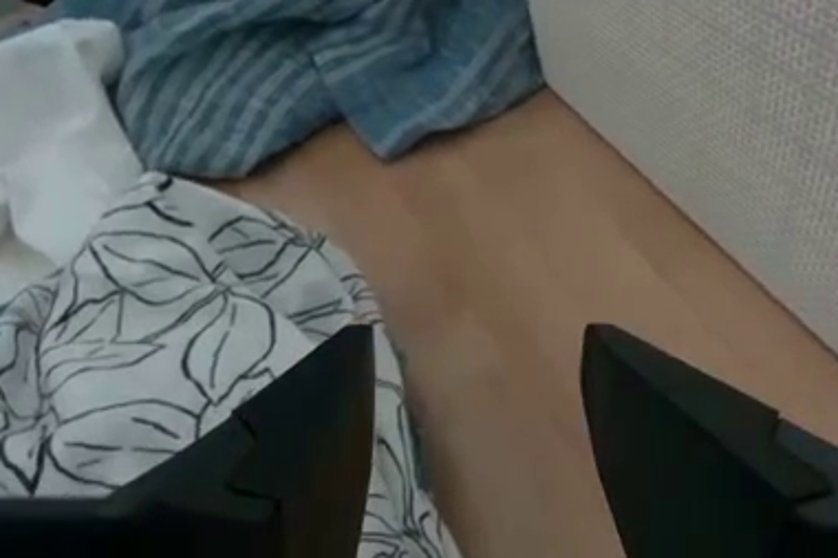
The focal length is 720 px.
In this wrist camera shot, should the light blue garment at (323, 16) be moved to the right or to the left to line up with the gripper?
right
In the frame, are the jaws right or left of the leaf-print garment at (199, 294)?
right
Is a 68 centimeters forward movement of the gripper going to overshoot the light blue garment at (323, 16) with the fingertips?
yep
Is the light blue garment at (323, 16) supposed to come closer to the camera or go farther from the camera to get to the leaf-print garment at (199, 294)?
closer
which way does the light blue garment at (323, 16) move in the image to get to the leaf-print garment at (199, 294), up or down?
down
